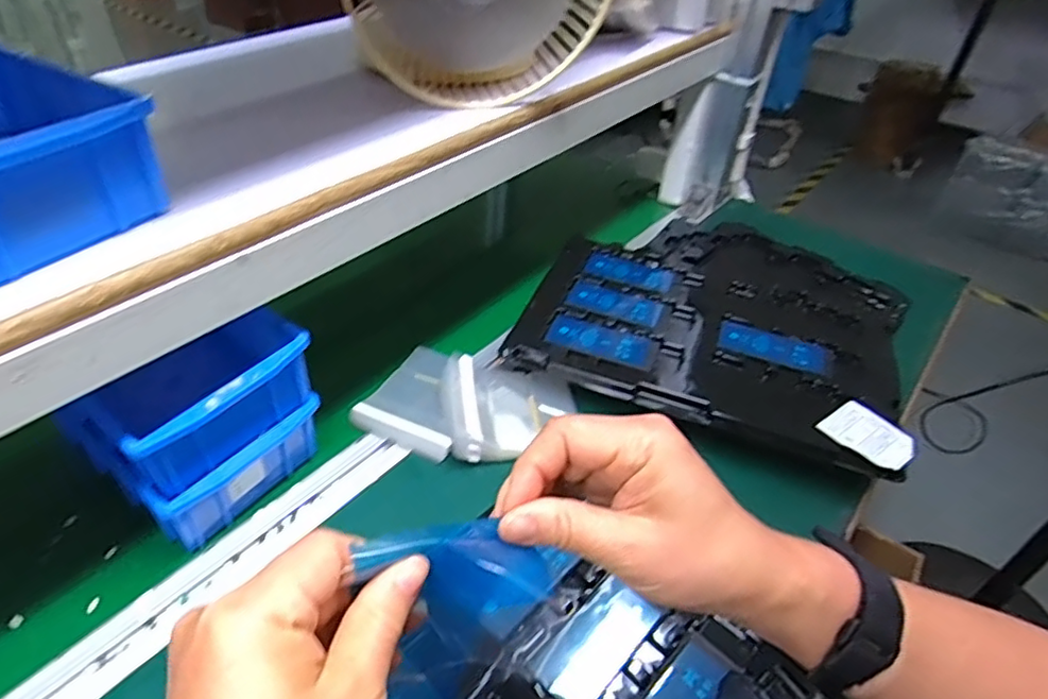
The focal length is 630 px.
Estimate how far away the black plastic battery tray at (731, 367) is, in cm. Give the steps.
Endpoints: (509, 330), (915, 453)
Actual span ~ 43.9 cm
Span in pixels = sqrt((915 - 509)**2 + (453 - 330)**2) = 424 px
Depth = focal length * actual span / span in pixels = 630 * 43.9 / 424 = 65.2 cm
